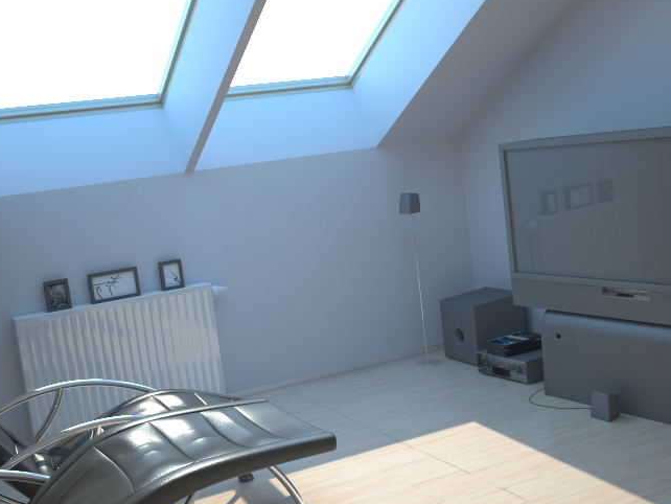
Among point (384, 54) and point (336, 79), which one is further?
point (336, 79)

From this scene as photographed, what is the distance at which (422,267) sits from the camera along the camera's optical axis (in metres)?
6.62

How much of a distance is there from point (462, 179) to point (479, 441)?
2.53m

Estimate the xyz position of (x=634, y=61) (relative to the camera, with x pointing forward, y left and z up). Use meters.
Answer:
(5.12, -1.63, 1.04)

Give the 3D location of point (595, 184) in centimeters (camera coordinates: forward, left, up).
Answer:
(485, -134, 35)

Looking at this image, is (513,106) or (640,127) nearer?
(640,127)

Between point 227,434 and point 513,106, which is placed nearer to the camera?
point 227,434

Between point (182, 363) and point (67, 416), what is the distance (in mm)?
758

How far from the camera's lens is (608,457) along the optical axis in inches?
169

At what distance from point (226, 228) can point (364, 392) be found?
4.48ft

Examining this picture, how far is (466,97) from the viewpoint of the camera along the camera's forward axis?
6150 mm

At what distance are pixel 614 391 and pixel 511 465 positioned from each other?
2.98 feet

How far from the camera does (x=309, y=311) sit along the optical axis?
246 inches

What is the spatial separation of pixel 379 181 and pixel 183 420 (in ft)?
11.6

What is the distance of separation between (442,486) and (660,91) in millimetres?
2424

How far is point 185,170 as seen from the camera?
5.79 meters

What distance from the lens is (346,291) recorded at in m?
6.36

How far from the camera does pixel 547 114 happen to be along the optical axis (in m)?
5.82

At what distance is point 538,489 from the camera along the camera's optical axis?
4.00 meters

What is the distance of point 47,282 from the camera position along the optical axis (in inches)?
212

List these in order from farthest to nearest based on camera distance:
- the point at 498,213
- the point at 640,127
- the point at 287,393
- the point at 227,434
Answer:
the point at 498,213, the point at 287,393, the point at 640,127, the point at 227,434

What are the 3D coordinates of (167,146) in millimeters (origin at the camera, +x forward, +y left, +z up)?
(5840, 1062, 665)

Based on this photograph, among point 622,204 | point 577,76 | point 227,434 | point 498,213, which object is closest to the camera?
point 227,434
